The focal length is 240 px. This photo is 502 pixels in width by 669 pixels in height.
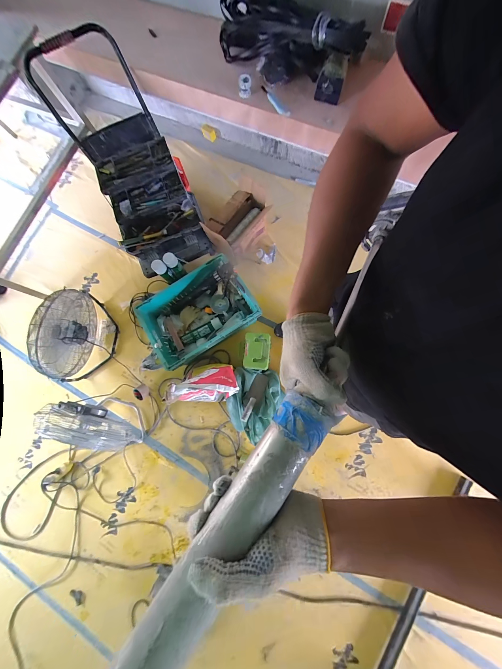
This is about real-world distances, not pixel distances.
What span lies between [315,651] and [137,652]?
1.663m

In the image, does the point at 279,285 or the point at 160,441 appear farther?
the point at 279,285

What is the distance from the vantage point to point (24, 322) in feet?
4.733

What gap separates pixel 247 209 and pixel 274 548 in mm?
1464

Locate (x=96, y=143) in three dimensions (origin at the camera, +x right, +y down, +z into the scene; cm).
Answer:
(-86.4, -107.0, 135.6)

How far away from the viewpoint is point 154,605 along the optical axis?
0.233 m

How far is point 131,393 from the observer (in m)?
1.480

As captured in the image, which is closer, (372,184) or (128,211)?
(372,184)

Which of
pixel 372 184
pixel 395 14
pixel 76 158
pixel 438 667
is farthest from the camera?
pixel 76 158

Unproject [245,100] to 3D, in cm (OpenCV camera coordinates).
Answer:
(-2.3, -99.9, 103.4)

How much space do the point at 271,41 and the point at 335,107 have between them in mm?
332

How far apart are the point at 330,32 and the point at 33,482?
245.9 centimetres

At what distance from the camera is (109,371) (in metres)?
1.581

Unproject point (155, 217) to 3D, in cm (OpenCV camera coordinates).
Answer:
(-56.7, -69.4, 144.2)

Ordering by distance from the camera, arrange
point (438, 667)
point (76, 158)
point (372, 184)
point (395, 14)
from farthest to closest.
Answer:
point (76, 158), point (438, 667), point (395, 14), point (372, 184)

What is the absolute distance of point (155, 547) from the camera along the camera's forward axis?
1.304m

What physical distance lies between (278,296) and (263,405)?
74.9 cm

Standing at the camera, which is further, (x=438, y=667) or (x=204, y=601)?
(x=438, y=667)

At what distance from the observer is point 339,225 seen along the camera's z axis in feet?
1.101

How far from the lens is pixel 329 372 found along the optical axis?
0.319 metres

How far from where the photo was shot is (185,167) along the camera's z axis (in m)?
2.063

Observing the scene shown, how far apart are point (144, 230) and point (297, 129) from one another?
3.243ft

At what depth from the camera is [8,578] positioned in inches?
50.88
